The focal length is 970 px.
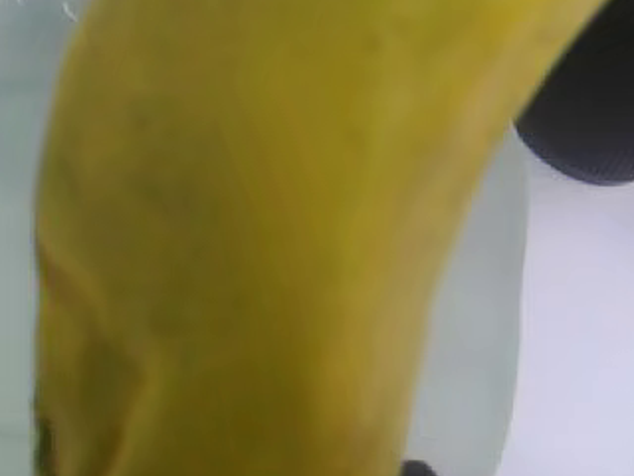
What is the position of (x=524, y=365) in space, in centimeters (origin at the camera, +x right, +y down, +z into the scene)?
(6.2, 3.9, 30.0)

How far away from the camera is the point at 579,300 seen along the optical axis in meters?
0.312

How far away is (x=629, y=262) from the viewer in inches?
12.67

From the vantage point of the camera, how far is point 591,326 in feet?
1.025

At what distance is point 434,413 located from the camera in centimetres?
28.4

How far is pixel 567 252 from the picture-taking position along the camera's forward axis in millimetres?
313

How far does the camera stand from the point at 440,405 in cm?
28.5

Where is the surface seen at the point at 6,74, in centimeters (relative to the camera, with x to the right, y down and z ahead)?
(-7.8, -4.1, 24.0)

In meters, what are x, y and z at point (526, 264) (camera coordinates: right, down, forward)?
(0.063, 0.008, 0.305)

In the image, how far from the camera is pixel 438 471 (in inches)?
11.11

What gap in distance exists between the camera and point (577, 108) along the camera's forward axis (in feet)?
0.954

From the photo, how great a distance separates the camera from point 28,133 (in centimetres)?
24.2
